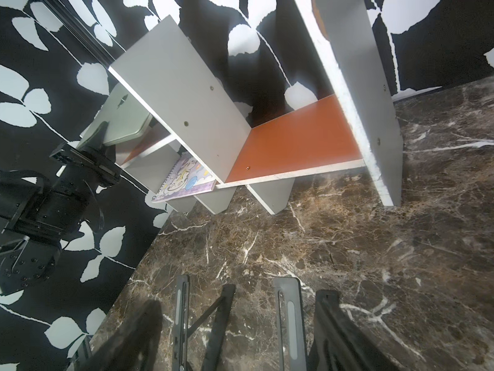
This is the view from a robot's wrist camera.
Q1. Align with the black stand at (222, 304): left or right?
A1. left

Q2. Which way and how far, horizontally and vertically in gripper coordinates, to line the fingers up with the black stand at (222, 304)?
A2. left by 2.5 cm and down by 25.9 cm

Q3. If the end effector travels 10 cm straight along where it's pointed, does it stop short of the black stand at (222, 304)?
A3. yep

